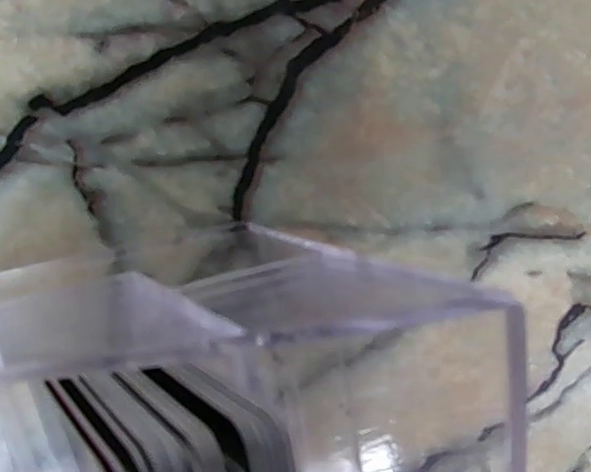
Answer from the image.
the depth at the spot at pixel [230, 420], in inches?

2.8 in.

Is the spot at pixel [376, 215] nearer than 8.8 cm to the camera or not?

No.

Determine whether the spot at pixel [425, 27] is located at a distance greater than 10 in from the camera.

No.

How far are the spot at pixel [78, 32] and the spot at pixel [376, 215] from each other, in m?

0.072 m.

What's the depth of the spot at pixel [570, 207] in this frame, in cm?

14.9 cm.

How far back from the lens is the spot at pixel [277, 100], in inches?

5.1 in.

